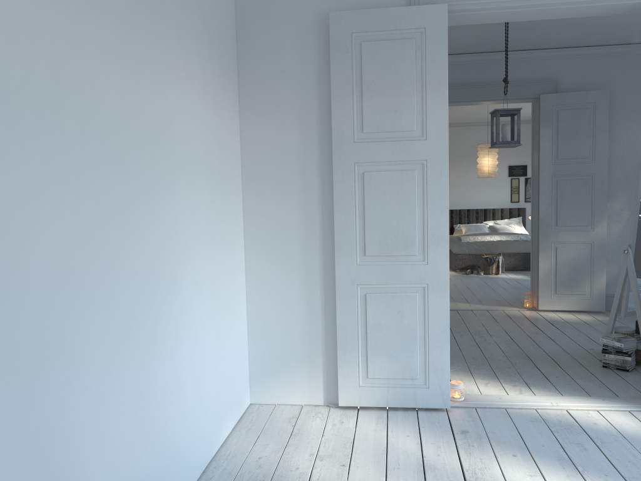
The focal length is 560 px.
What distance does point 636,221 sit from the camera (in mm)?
3983

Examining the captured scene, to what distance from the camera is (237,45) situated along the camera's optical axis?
3338mm

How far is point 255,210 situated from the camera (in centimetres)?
341

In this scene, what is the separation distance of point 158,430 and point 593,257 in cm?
522

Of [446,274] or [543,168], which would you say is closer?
[446,274]

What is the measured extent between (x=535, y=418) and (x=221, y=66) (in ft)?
8.68

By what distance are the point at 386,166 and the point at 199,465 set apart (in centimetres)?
188

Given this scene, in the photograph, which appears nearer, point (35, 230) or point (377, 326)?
point (35, 230)

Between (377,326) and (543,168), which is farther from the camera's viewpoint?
(543,168)

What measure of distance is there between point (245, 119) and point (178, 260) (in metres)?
1.31

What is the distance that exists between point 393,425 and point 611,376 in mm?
1794

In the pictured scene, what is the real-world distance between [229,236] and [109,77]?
1.42m

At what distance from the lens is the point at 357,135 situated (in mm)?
3231

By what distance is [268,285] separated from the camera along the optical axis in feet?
11.3

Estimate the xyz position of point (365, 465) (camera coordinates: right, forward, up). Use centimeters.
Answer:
(22, 266, -103)

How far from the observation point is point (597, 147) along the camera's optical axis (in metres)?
5.82

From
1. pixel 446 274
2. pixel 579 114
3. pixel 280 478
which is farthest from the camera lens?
pixel 579 114

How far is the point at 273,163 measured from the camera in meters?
3.37

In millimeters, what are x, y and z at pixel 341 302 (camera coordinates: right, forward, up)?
(126, 3323, -312)

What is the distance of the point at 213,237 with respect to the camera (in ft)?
9.37

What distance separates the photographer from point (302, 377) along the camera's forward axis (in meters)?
3.47

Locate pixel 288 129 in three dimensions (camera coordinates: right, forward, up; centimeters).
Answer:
(-19, 334, 73)

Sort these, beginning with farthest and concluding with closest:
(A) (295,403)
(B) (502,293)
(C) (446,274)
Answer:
(B) (502,293), (A) (295,403), (C) (446,274)
